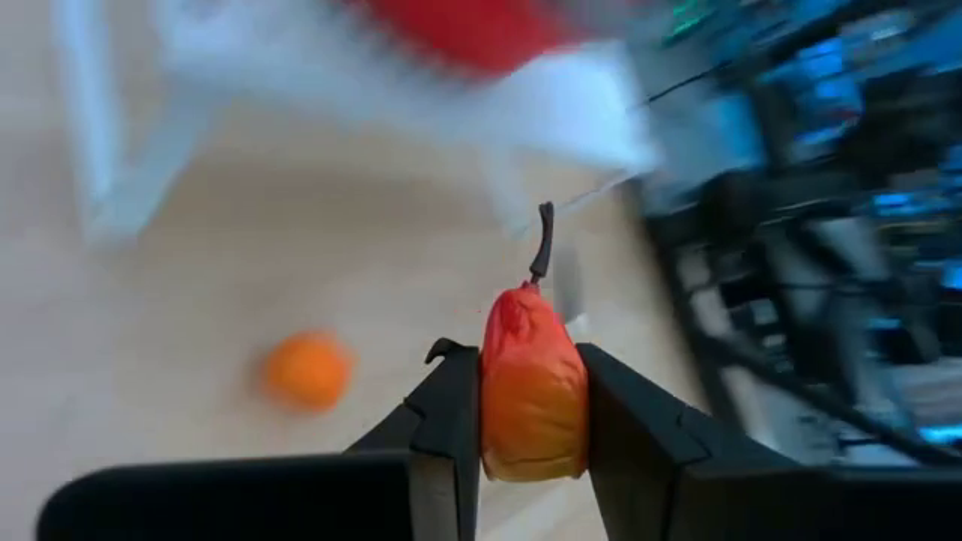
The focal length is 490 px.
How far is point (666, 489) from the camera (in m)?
0.063
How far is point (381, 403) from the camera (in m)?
0.297
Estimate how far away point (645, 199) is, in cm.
68.1
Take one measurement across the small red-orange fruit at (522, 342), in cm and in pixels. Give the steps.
Physical size ≈ 1.8 cm
Opposite edges: (484, 342), (574, 342)
Size in pixels = 574 - 484 = 90 px
